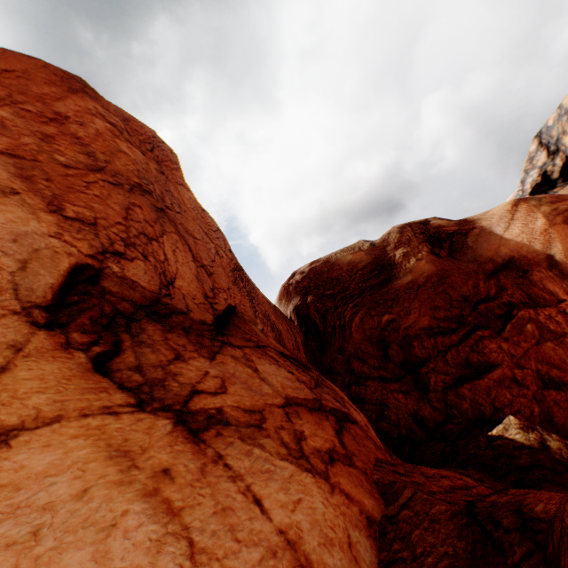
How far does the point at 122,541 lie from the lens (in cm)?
202

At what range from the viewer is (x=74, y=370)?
3.23 metres

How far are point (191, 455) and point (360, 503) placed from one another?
1.97 meters

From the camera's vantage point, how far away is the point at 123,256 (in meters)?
5.36

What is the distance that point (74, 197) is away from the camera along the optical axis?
17.4 ft

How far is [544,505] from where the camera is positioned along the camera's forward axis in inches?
83.5

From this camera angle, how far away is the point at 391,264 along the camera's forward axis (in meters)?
14.9

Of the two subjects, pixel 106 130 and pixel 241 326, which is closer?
pixel 241 326

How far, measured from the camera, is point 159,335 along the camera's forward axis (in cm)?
467

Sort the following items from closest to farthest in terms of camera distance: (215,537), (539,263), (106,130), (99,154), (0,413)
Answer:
1. (215,537)
2. (0,413)
3. (99,154)
4. (106,130)
5. (539,263)

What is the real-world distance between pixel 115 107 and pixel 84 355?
30.8 feet

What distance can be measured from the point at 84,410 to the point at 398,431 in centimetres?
1300

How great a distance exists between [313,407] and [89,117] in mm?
9071

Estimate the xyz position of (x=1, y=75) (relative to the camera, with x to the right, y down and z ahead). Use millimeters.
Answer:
(-6543, -4818, 6574)

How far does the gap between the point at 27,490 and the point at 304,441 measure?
271 centimetres

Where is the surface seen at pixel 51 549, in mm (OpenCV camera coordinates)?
(-1519, 1733, 1852)

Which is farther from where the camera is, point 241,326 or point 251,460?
point 241,326

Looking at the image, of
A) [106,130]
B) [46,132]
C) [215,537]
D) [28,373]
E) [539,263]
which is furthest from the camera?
[539,263]

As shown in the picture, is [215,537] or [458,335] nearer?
[215,537]

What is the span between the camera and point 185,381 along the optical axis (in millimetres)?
3811

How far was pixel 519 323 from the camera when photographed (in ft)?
34.7

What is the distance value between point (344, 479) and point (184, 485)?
1.88 metres

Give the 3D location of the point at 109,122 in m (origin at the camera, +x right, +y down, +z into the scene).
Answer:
(-4.98, -4.62, 8.11)
